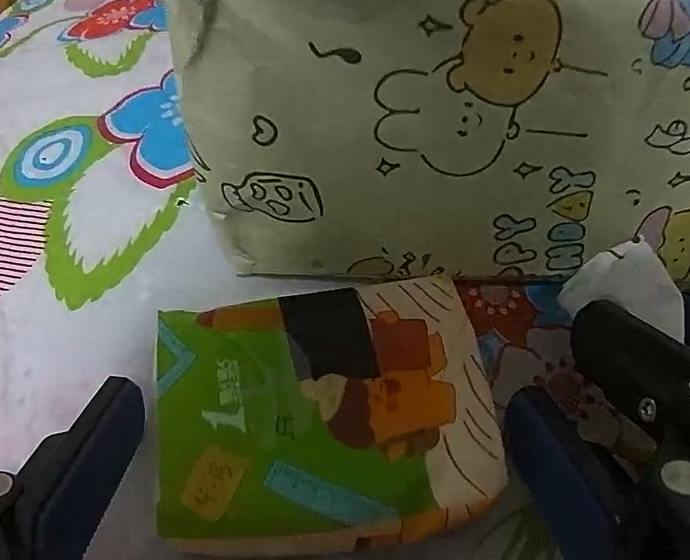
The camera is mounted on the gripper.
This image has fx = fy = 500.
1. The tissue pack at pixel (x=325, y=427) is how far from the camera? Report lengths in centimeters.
It's 9.5 cm away.
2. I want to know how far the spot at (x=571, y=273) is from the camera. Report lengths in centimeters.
I'd say 13.4 cm.
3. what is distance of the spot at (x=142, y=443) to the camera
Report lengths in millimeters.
The spot at (x=142, y=443) sits about 113 mm away.
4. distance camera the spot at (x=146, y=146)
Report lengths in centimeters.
I'd estimate 18.1 cm.
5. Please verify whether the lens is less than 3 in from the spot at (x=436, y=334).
No
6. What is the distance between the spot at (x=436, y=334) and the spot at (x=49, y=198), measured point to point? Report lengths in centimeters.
Roughly 15.0 cm in a straight line.
